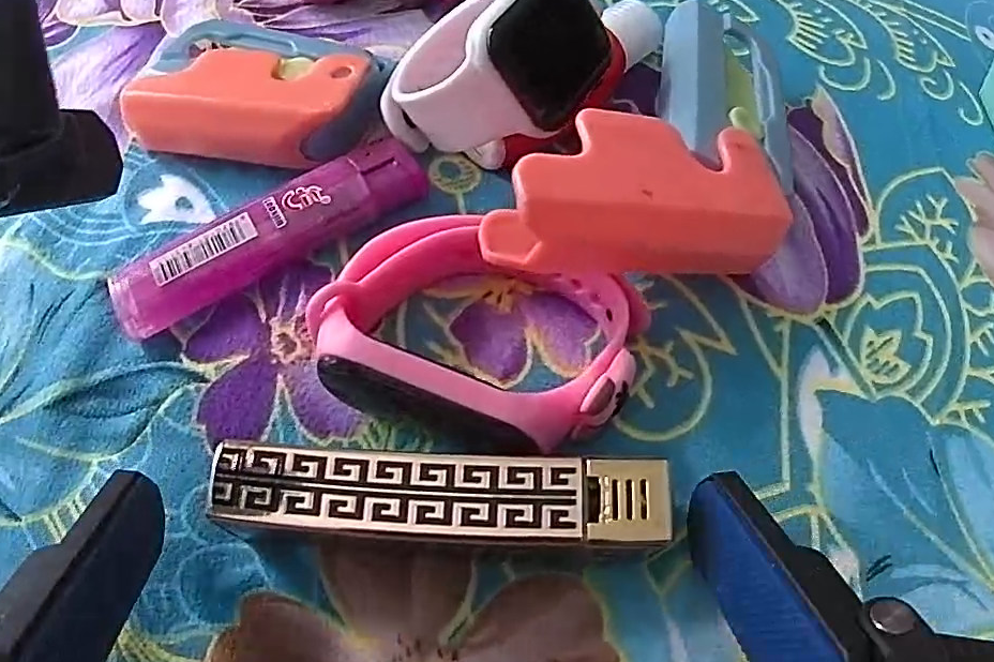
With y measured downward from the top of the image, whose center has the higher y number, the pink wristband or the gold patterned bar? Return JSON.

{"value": "the gold patterned bar"}

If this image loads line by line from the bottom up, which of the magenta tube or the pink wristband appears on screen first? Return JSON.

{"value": "the pink wristband"}

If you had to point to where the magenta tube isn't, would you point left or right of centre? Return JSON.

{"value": "right"}

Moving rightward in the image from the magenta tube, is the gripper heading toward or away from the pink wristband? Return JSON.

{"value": "toward"}

